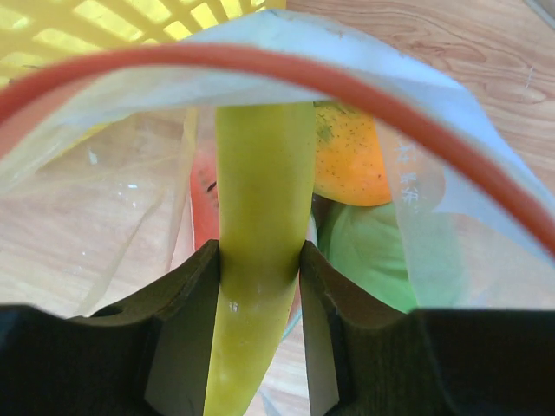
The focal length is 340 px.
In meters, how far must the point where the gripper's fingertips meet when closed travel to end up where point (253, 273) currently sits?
0.02

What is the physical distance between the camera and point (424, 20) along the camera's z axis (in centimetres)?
23.9

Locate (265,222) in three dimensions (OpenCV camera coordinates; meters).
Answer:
(-0.003, 0.006, 0.128)

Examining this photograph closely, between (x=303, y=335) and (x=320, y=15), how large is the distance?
0.26m

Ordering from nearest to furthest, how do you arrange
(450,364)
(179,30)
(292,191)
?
(450,364) → (292,191) → (179,30)

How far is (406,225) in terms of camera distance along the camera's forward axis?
0.807 ft

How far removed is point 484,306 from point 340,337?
293 millimetres

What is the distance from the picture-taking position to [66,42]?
0.445ft

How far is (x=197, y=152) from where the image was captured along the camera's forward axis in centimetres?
26.9

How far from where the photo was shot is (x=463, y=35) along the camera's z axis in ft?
0.78

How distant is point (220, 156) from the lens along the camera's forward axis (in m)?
0.12

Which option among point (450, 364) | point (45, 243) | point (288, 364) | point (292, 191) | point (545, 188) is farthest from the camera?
point (45, 243)

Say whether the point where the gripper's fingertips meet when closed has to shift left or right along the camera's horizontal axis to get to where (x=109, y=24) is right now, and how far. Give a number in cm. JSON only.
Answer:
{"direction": "left", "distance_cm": 6.3}

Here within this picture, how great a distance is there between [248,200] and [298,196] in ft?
0.07

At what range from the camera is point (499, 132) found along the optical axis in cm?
24.7

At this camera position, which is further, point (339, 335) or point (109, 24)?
point (109, 24)

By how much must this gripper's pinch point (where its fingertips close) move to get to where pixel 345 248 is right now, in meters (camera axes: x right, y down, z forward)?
(0.057, 0.011, 0.094)

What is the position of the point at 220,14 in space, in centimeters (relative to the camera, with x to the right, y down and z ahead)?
(-3.1, -10.9, 19.0)

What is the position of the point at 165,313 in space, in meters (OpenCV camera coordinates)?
(-0.024, 0.023, 0.072)

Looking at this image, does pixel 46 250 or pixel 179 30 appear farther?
pixel 46 250

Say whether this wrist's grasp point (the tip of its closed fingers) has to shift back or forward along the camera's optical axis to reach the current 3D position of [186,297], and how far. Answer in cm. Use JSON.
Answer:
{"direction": "back", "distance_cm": 6.2}

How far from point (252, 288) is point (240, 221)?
0.03m

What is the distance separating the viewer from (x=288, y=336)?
43 millimetres

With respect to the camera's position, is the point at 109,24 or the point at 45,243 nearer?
the point at 109,24

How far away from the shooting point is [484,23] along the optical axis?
0.24m

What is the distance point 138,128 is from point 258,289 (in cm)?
19.6

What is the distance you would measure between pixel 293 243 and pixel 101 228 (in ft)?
0.72
